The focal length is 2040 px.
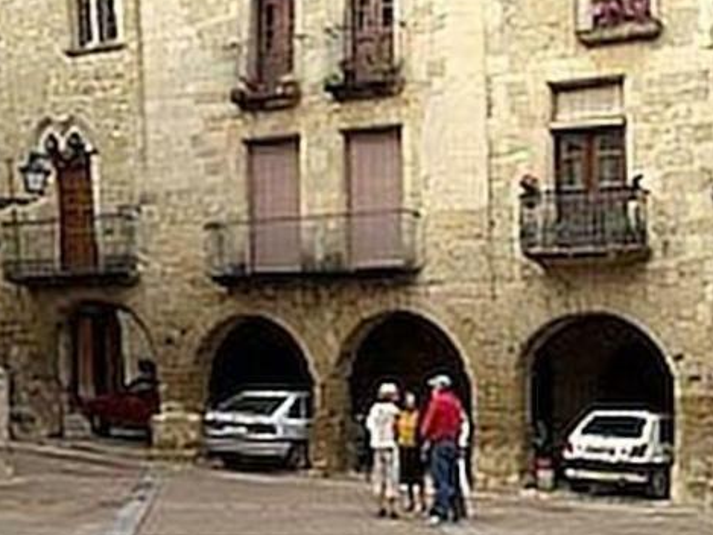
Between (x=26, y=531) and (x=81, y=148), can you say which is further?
(x=81, y=148)

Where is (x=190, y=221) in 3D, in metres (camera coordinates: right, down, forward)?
(-2.62, -0.73, 32.38)

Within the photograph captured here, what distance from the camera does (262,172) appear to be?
31.8m

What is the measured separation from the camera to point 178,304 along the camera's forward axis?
32524 millimetres

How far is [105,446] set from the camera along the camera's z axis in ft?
110

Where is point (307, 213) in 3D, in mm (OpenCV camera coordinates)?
(-742, -824, 31324)

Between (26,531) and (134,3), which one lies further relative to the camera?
(134,3)

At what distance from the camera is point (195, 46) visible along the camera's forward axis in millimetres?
32578

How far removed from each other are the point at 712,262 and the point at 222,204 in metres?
7.90

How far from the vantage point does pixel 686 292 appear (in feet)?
93.4

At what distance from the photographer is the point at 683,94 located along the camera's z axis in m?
28.7

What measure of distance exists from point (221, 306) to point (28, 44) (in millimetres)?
6068

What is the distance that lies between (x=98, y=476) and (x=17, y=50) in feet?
34.6

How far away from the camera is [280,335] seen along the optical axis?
34.3 m

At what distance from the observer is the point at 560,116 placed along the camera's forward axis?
29.7 m

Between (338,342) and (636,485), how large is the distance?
5.14 meters

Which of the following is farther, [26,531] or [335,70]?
[335,70]

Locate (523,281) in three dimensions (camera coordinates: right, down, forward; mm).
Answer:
(2352, 199, 29537)

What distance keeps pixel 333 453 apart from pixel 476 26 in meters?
6.69

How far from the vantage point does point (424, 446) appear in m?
22.3

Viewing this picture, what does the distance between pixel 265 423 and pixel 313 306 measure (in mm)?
1930
